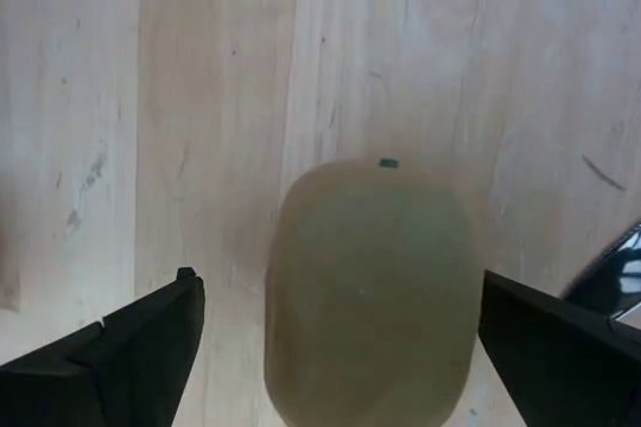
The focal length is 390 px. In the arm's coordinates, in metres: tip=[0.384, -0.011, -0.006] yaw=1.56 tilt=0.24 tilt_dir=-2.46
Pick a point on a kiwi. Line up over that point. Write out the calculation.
Kiwi: pixel (369, 291)
Spot straight below the gripper: (336, 284)
Error right in the image ≈ 0.009 m
Error up in the image ≈ 0.011 m
Image right, in the arm's axes = (cos(yaw), sin(yaw)) = (cos(1.56), sin(1.56)) = (0.011, 1.000)
Image up, in the arm's axes = (-sin(yaw), cos(yaw)) = (-1.000, 0.011)
Move = error right × image right + error up × image up = 0.009 × (0.011, 1.000) + 0.011 × (-1.000, 0.011) = (-0.011, 0.009) m
Target = tip + move = (0.384, -0.011) + (-0.011, 0.009) = (0.373, -0.002) m
Distance to move = √((-0.011)² + 0.009²) = 0.014 m
Lined up already (within 0.02 m)? 0.014 < 0.02, so yes
